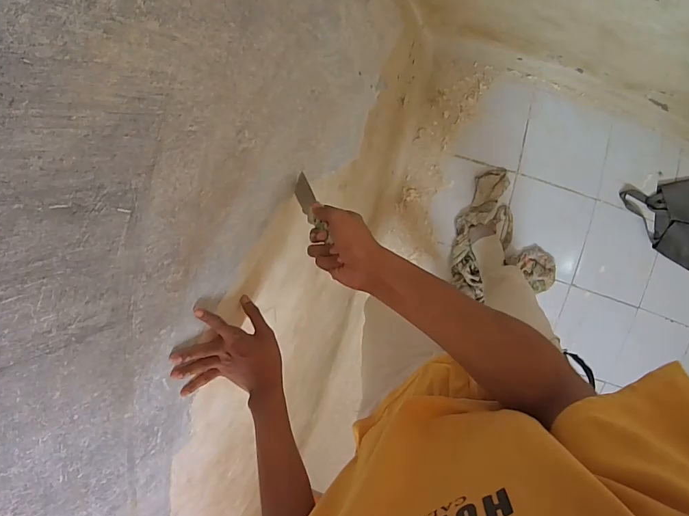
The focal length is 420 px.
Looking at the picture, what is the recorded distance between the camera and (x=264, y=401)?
0.538 meters

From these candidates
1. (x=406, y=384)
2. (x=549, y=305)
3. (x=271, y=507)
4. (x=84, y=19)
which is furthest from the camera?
(x=549, y=305)

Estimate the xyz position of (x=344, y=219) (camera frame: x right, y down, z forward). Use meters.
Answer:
(0.000, -0.047, 0.514)

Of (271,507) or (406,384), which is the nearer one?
(271,507)

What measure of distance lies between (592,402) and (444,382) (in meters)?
0.241

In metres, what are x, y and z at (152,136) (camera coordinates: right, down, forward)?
(-0.157, -0.103, 0.314)

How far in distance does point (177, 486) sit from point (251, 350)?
12.07 inches

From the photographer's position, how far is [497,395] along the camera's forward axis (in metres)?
0.397

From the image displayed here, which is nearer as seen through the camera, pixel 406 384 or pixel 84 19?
pixel 84 19

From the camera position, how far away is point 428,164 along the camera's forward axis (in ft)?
4.618

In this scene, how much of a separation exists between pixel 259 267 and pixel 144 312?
24.4 centimetres

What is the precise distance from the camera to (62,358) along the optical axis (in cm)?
29.0

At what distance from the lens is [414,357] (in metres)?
0.749

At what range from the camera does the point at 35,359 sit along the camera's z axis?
0.260m

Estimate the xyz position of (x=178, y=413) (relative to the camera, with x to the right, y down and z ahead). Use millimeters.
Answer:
(-222, 218, 520)

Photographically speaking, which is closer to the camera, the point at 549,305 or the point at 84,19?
the point at 84,19

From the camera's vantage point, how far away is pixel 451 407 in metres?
0.453

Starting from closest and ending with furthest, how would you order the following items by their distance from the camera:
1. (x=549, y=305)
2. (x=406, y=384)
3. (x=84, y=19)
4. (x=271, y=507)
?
(x=84, y=19)
(x=271, y=507)
(x=406, y=384)
(x=549, y=305)

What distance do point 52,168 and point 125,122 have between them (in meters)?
0.074

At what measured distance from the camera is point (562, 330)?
1.359 m

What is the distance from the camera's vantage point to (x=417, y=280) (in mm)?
461

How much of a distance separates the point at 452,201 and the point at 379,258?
97.8 centimetres

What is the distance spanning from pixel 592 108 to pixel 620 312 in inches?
27.75
